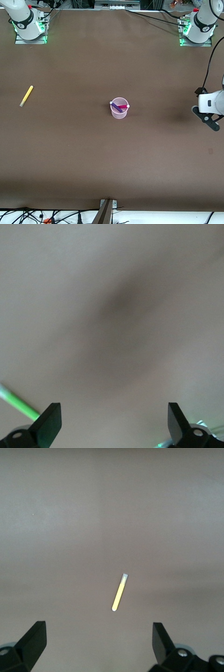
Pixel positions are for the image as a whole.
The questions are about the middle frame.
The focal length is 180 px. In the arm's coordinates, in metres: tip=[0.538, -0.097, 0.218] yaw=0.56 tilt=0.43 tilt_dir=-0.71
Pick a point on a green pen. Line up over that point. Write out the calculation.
Green pen: at (15, 400)
Going straight down, the gripper lands at: (105, 316)
Offset right in the image ≈ -0.220 m
Offset up in the image ≈ -0.185 m
Image right, in the arm's axes = (cos(yaw), sin(yaw)) = (cos(0.56), sin(0.56)) = (0.847, 0.531)
Image up, in the arm's axes = (-sin(yaw), cos(yaw)) = (-0.531, 0.847)
Move = offset right · image right + offset up · image up = -0.220 · (0.847, 0.531) + (-0.185) · (-0.531, 0.847) = (-0.088, -0.274) m
Target = tip + move = (0.538, -0.097) + (-0.088, -0.274) = (0.450, -0.371) m
Length of the move = √((-0.088)² + (-0.274)²) = 0.288 m
Lined up before the move (within 0.02 m)? 0.288 ≥ 0.02, so no
